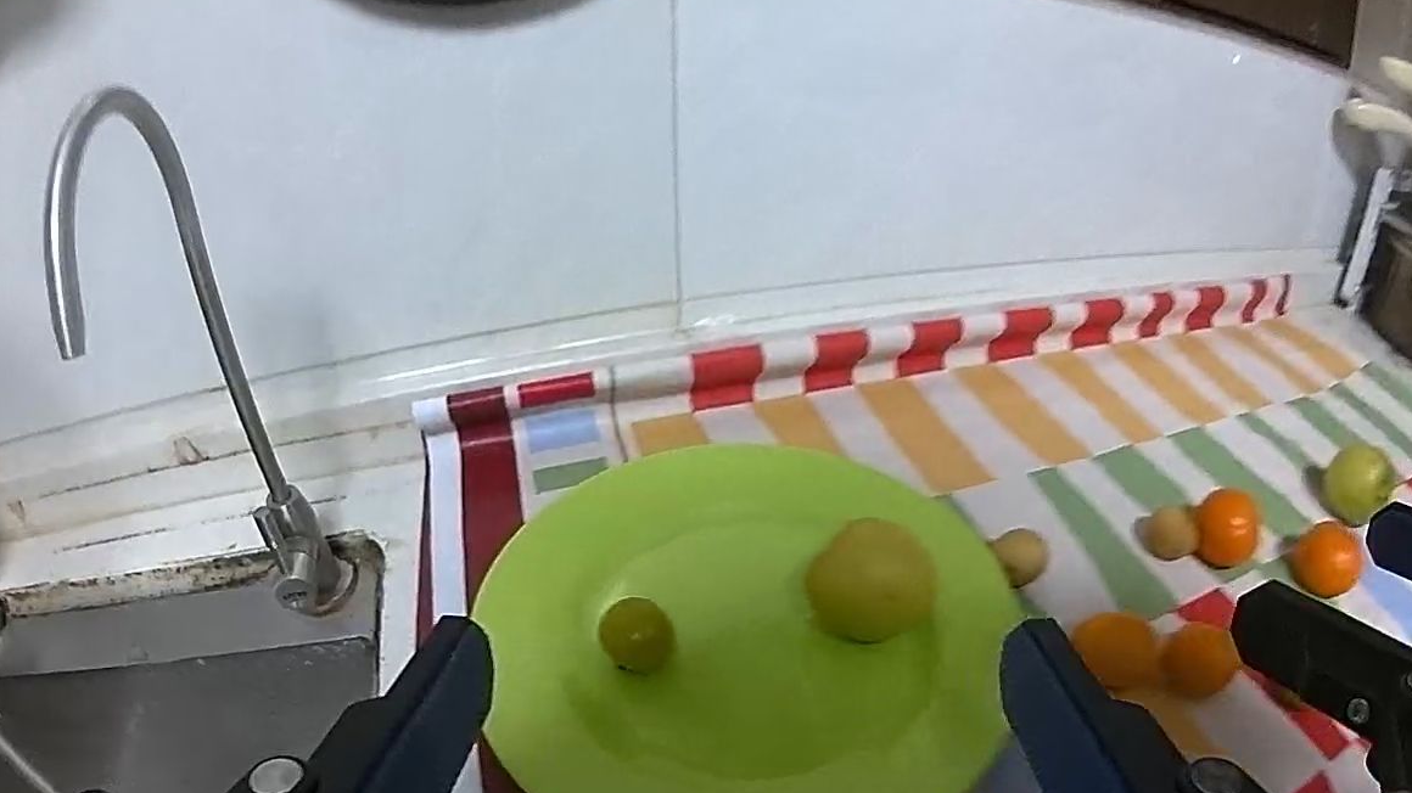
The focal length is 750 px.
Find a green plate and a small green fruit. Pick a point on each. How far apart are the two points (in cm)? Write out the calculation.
Green plate: at (755, 768), depth ≈ 24.8 cm
Small green fruit: at (636, 635), depth ≈ 27.3 cm
Difference in the image plane ≈ 6.2 cm
Depth difference = 27.3 − 24.8 = 2.5 cm
Total distance = √(difference in the image plane² + depth difference²) = √(6.2² + 2.5²) = 6.7 cm
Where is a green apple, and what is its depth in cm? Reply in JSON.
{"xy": [1357, 477], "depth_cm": 33.4}
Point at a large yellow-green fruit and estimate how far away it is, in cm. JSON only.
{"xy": [869, 579], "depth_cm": 27.6}
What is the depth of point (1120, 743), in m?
0.077
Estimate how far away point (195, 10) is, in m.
0.241
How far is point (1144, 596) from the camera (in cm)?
31.8
